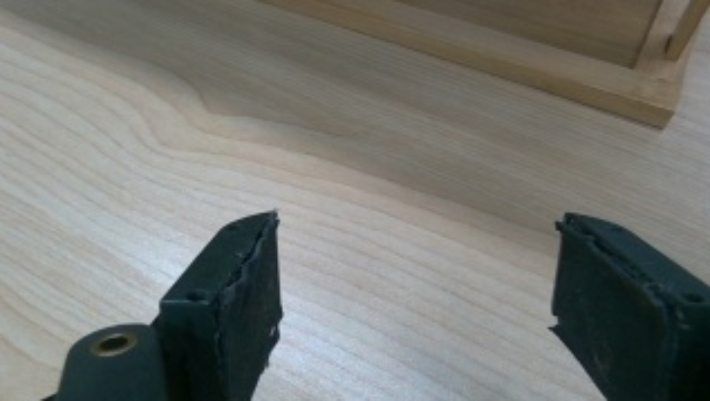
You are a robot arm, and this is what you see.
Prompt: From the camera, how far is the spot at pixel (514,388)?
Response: Estimated at 132 millimeters.

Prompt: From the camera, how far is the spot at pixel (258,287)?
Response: Estimated at 85 millimeters.

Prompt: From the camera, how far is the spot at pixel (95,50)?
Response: Estimated at 245 millimeters.

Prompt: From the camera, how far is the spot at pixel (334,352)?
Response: Estimated at 141 millimeters.

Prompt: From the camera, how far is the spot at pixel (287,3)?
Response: Estimated at 258 millimeters.

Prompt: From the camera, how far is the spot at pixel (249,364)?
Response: Estimated at 80 millimeters.

